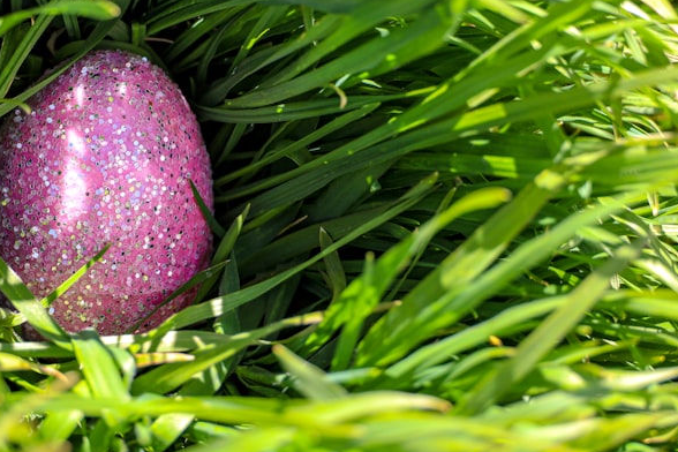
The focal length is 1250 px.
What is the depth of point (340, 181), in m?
0.269
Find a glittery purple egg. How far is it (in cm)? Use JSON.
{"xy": [102, 194], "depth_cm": 24.7}
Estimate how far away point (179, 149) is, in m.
0.256
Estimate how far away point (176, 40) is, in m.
0.274
